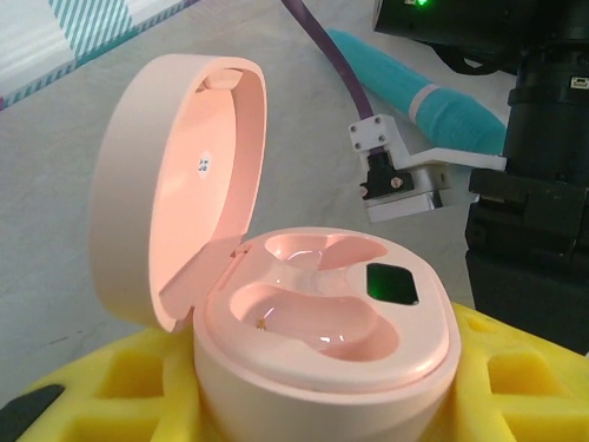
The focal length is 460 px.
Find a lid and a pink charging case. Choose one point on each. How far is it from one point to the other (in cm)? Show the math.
Lid: at (182, 153), depth ~ 8.2 cm
Pink charging case: at (310, 354), depth ~ 5.7 cm
Gap in the image plane ~ 3.4 cm
Depth gap = 8.2 - 5.7 = 2.5 cm
Distance = sqrt(gap in the image plane**2 + depth gap**2) = sqrt(3.4**2 + 2.5**2) = 4.2 cm
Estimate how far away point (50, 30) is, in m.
0.487
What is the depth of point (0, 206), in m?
0.343
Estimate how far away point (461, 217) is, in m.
0.312
